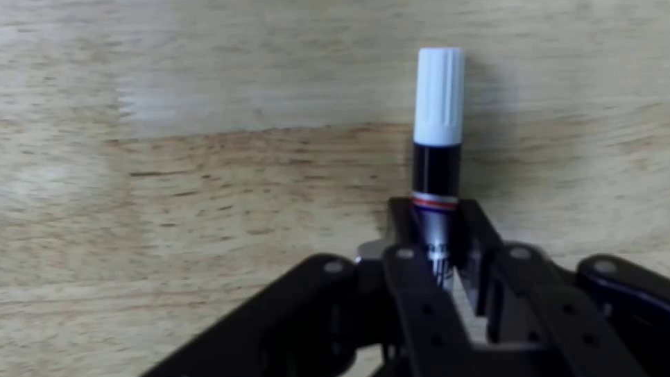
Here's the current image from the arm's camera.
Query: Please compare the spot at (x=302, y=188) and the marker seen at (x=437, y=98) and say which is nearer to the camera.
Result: The marker seen at (x=437, y=98)
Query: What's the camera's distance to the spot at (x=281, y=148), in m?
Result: Approximately 0.169 m
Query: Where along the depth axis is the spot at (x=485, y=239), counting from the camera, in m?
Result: Approximately 0.141 m
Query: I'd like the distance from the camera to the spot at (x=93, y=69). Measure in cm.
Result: Approximately 16.4 cm
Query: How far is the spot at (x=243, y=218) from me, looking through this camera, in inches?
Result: Approximately 7.0 in
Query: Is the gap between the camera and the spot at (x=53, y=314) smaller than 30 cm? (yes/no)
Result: Yes
